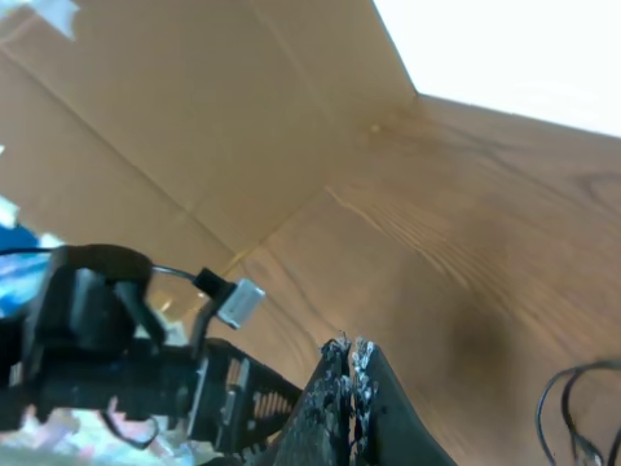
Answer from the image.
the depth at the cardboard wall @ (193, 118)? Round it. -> The cardboard wall @ (193, 118) has a depth from the camera of 85 centimetres.
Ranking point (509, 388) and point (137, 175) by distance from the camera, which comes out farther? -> As for point (509, 388) and point (137, 175), the farther away is point (137, 175).
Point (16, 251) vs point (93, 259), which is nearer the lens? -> Looking at point (16, 251) and point (93, 259), what sits nearer the lens is point (93, 259).
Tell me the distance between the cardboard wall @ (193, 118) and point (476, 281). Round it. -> As the crow flies, the cardboard wall @ (193, 118) to point (476, 281) is 62 centimetres.
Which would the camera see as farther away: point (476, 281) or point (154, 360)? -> Of point (476, 281) and point (154, 360), the camera is farther from point (476, 281).
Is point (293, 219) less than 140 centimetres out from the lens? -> yes
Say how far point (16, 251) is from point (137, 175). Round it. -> Between point (16, 251) and point (137, 175), the distance is 27 centimetres.
